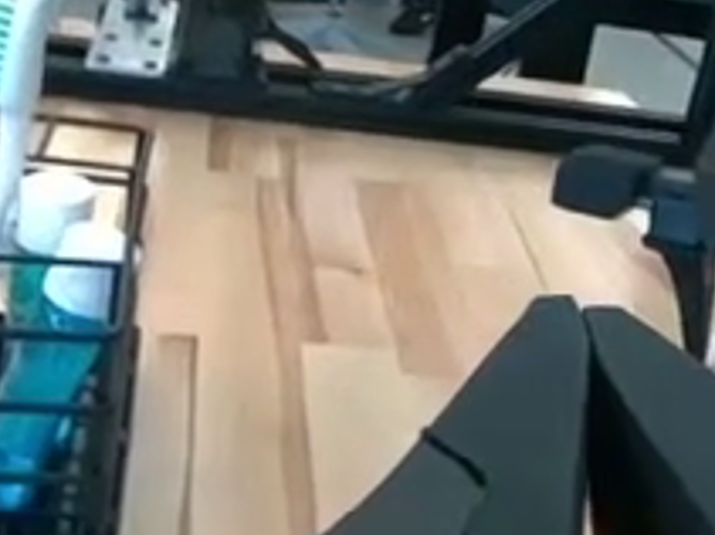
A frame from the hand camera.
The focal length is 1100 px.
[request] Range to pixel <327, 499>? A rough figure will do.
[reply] approximately 14 inches
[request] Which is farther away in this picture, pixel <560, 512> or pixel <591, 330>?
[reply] pixel <591, 330>
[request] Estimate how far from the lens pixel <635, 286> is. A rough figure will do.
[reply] approximately 20 inches
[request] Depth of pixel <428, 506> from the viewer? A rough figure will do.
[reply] approximately 3 inches
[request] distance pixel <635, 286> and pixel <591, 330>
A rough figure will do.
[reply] approximately 16 inches
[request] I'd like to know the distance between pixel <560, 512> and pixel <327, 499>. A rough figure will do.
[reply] approximately 11 inches
